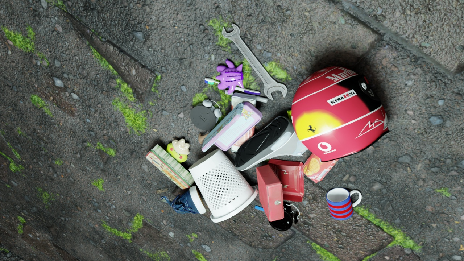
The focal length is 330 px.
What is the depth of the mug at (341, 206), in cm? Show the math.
Edges: (325, 199), (361, 199)
Real span across the view: about 11.9 cm
Apparent span = 361 - 325 = 36 px
Distance = focal length * real span / apparent span = 330 * 11.9 / 36 = 109.1 cm
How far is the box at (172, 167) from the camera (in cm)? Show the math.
Edges: (150, 150), (191, 185)
Real span across the view: about 21.0 cm
Apparent span = sqrt((191 - 150)^2 + (185 - 150)^2) = 54 px
Distance = focal length * real span / apparent span = 330 * 21.0 / 54 = 128.3 cm
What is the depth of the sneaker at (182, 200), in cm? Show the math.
Edges: (161, 200), (196, 188)
Real span across the view: about 13.8 cm
Apparent span = sqrt((196 - 161)^2 + (200 - 188)^2) = 37 px
Distance = focal length * real span / apparent span = 330 * 13.8 / 37 = 123.1 cm
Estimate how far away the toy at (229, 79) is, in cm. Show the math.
Edges: (229, 59), (229, 94)
Real span across the view: about 10.5 cm
Apparent span = 94 - 59 = 35 px
Distance = focal length * real span / apparent span = 330 * 10.5 / 35 = 99.0 cm
